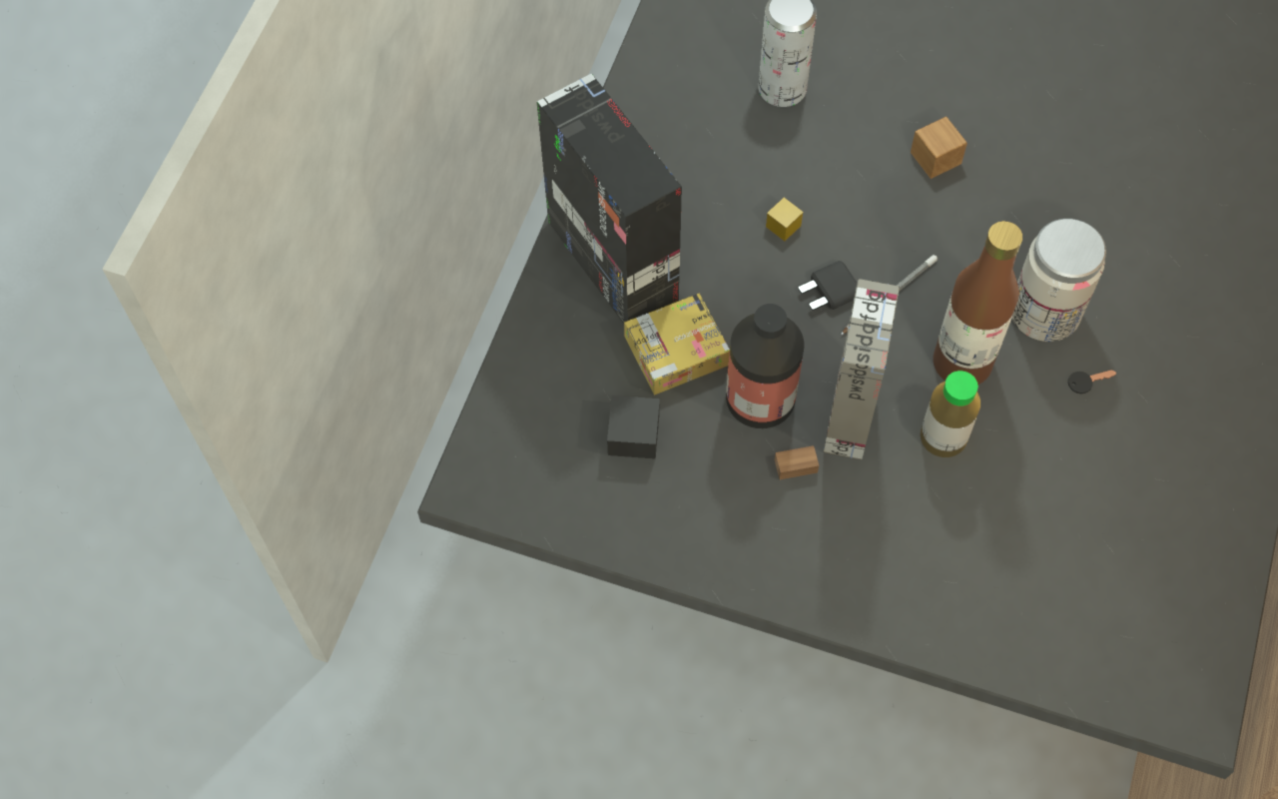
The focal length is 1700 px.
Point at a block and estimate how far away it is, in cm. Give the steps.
Position in the image: (633, 426)
Edges: (630, 457), (635, 397)
Size in pixels = sqrt((635 - 630)^2 + (457 - 397)^2) = 60 px
Real size: about 5.8 cm
Depth = focal length * real size / size in pixels = 1700 * 5.8 / 60 = 164.3 cm
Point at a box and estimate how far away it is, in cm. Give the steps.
Position in the image: (677, 344)
Edges: (637, 359), (717, 327)
Size in pixels = sqrt((717 - 637)^2 + (359 - 327)^2) = 86 px
Real size: about 8.6 cm
Depth = focal length * real size / size in pixels = 1700 * 8.6 / 86 = 170.0 cm
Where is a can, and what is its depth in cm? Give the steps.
Position in the image: (786, 51)
Edges: (762, 50), (811, 55)
Size in pixels = sqrt((811 - 762)^2 + (55 - 50)^2) = 49 px
Real size: about 5.1 cm
Depth = focal length * real size / size in pixels = 1700 * 5.1 / 49 = 176.9 cm
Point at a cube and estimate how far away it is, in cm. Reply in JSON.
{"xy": [784, 219], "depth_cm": 175.5}
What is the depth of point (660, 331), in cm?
169.0
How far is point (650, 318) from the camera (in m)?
1.70
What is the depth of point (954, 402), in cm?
157.6
